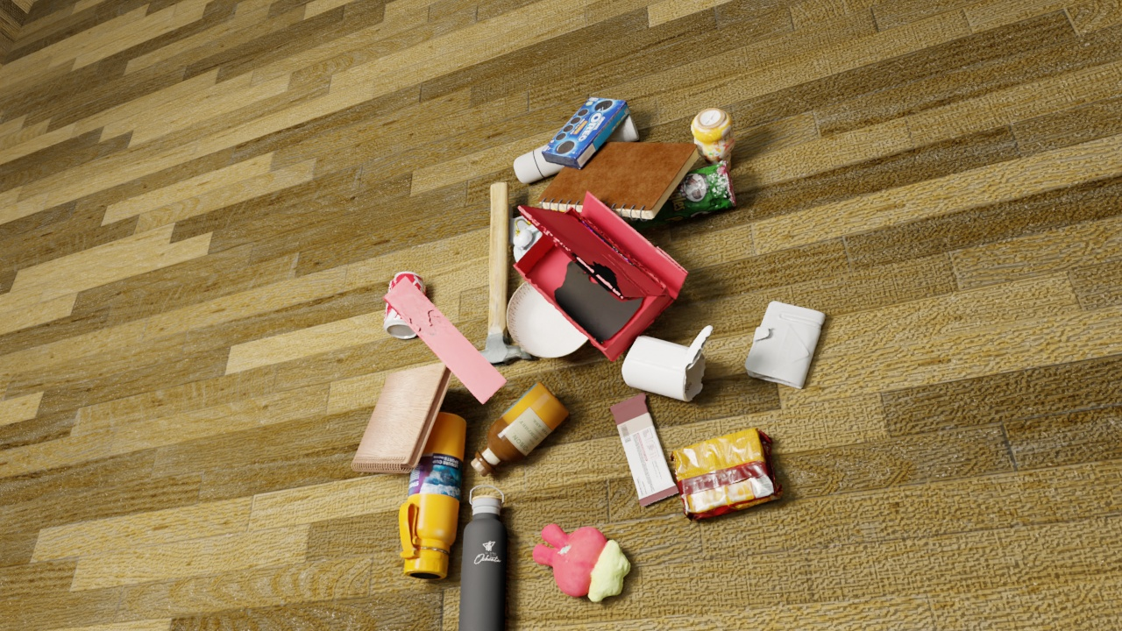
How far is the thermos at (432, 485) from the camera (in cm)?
117.2
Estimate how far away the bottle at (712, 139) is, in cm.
126.1
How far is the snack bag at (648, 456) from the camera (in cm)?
111.8
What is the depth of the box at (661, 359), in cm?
109.7
